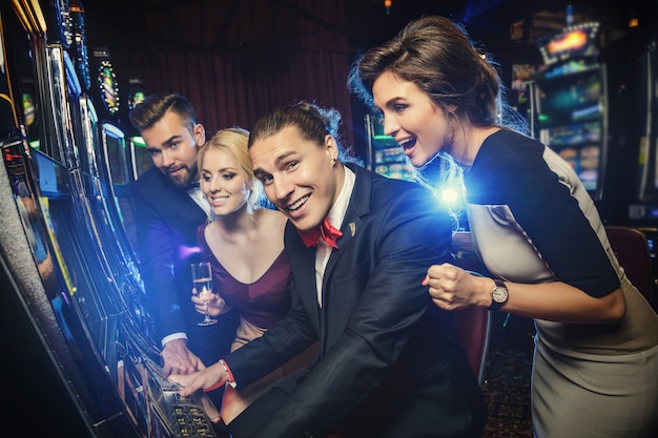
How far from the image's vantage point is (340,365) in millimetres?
1043

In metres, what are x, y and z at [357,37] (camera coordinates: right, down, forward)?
(0.38, -2.37, 5.95)

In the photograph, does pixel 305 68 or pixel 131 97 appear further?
pixel 305 68

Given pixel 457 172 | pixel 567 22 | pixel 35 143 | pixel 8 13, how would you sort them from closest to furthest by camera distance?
1. pixel 8 13
2. pixel 35 143
3. pixel 457 172
4. pixel 567 22

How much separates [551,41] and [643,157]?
1572 millimetres

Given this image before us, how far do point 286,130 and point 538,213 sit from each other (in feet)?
2.38

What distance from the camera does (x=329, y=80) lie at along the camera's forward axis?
5.92 m

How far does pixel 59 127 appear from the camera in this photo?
950 mm

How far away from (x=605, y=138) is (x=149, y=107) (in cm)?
350

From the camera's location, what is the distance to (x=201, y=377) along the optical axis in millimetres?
1269

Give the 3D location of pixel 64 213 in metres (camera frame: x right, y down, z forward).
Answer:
(-0.47, -0.01, 0.81)

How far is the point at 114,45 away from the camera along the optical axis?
4816mm

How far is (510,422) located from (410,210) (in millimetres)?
1970

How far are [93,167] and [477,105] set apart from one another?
45.1 inches

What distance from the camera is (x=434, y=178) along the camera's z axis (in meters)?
1.92

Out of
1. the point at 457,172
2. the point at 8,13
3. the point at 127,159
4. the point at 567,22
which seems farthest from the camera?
the point at 567,22

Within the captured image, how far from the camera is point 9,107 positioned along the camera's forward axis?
0.52m

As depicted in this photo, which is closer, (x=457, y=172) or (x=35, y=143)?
(x=35, y=143)

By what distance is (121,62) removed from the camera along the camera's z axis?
5062 millimetres

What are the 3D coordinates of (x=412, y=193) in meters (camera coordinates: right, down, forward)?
(0.23, -0.07, 1.28)

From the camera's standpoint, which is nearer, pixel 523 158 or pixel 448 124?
pixel 523 158

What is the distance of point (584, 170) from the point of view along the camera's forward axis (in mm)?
4305

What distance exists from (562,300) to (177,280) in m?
1.68
